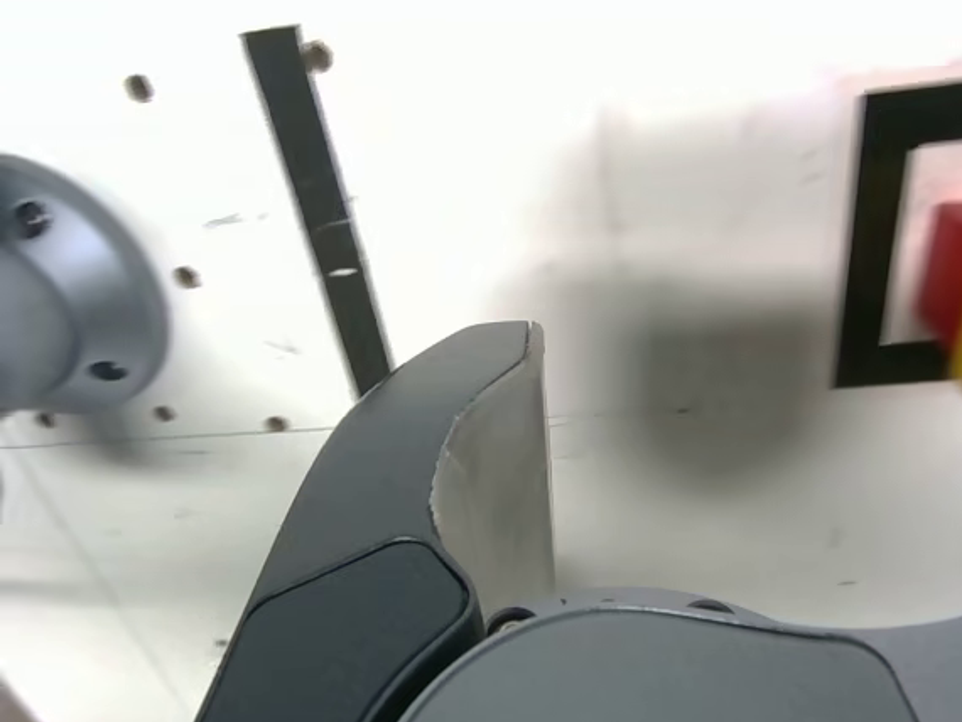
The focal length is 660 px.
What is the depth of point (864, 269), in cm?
22.9
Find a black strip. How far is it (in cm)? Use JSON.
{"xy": [291, 103], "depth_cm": 21.7}
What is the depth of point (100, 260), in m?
0.237
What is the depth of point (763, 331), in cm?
24.4
